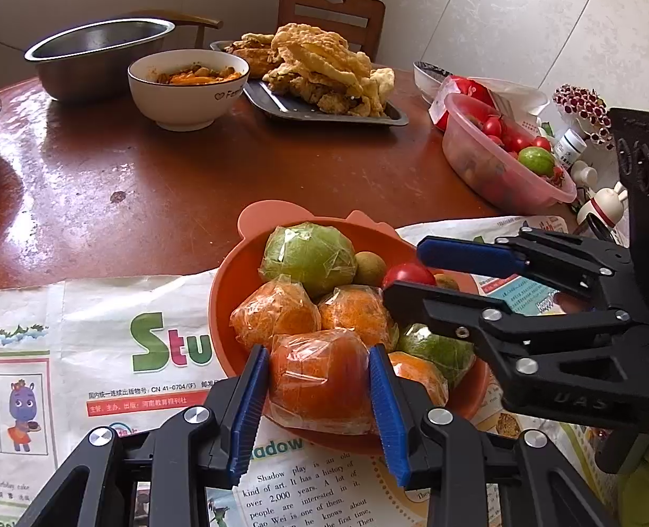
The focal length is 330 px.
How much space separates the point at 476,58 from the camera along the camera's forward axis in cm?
77.3

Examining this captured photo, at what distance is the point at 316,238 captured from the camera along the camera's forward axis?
0.532 feet

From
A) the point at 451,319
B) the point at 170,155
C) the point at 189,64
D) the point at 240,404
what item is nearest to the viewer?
the point at 240,404

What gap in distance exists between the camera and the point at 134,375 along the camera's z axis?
0.424 ft

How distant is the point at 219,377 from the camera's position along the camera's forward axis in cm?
14.4

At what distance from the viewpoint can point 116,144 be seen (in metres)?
0.232

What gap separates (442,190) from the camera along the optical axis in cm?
32.8

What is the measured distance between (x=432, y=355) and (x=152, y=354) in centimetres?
13.5

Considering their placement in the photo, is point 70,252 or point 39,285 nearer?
point 39,285

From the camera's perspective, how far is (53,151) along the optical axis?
206 millimetres

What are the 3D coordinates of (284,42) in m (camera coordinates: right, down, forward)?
(-0.044, -0.258, 0.316)

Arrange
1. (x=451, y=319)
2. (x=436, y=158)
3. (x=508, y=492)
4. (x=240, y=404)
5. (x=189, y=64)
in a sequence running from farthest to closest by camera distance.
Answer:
(x=436, y=158) > (x=189, y=64) > (x=451, y=319) > (x=240, y=404) > (x=508, y=492)

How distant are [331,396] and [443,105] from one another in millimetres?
466

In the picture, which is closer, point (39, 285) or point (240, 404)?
point (240, 404)

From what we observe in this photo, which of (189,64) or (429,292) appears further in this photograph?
(189,64)

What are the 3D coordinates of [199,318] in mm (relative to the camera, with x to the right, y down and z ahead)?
(-65, 28, 159)

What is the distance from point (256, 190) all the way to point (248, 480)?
0.195m

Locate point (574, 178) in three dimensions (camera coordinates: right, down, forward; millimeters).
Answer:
(499, -175, 498)

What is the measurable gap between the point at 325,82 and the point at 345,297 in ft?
0.970

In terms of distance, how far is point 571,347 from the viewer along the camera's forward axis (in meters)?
0.095

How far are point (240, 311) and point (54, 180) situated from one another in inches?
8.15

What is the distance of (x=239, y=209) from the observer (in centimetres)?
22.3

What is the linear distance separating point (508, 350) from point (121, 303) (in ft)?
0.583
